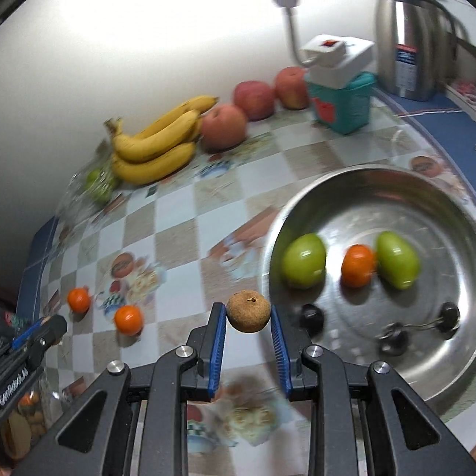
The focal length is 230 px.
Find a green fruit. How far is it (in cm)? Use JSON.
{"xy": [304, 258], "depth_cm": 18.1}
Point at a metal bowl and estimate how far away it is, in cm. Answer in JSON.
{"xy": [353, 204], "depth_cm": 21.6}
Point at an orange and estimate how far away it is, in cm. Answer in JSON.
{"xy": [359, 263], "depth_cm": 16.4}
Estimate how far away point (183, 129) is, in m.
0.302
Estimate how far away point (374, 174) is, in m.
0.199
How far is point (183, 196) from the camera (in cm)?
30.5
